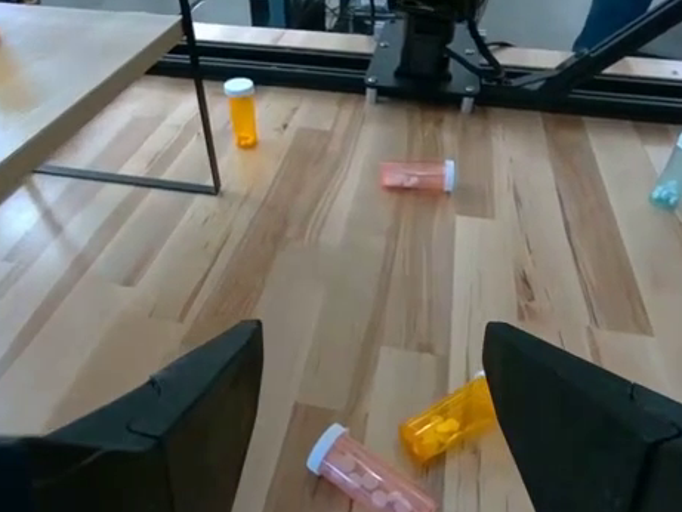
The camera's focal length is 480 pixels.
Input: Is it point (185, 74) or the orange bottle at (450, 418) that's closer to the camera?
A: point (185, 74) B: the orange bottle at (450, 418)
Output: B
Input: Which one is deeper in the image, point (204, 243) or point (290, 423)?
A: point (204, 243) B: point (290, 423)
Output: A
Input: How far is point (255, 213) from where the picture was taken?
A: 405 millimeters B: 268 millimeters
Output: A
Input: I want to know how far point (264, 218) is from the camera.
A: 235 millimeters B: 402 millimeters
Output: B
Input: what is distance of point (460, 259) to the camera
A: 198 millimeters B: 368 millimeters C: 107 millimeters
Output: B
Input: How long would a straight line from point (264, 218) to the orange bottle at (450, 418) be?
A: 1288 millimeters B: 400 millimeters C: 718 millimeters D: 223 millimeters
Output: D
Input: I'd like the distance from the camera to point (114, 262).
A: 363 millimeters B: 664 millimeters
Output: A
